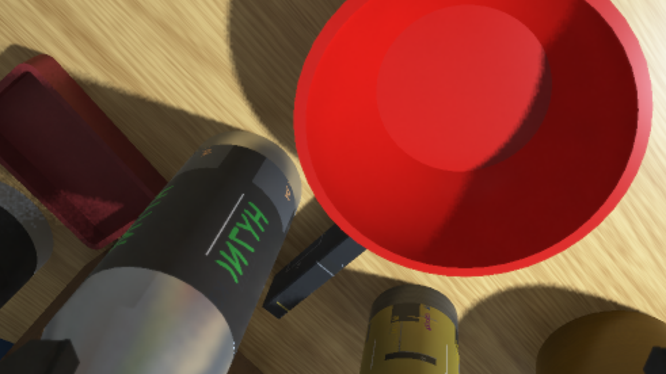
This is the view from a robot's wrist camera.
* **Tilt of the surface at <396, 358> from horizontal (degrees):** 90°
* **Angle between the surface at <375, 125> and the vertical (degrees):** 42°
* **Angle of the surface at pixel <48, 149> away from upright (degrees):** 90°
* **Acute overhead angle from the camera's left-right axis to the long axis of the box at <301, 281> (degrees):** 48°
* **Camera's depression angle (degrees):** 59°
